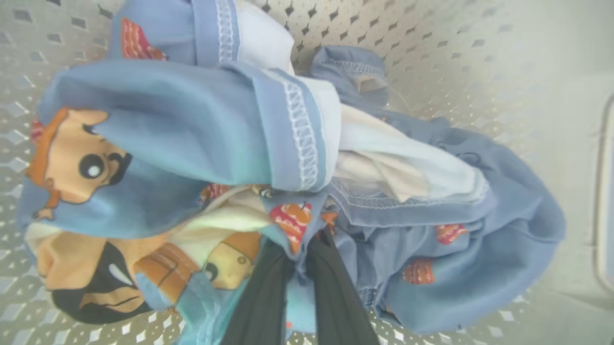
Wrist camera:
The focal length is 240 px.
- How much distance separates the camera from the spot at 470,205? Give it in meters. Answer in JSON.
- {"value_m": 0.109}
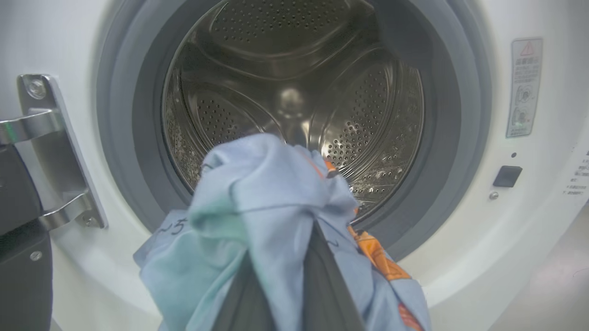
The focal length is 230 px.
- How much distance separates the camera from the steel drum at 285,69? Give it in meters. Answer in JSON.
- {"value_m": 0.498}
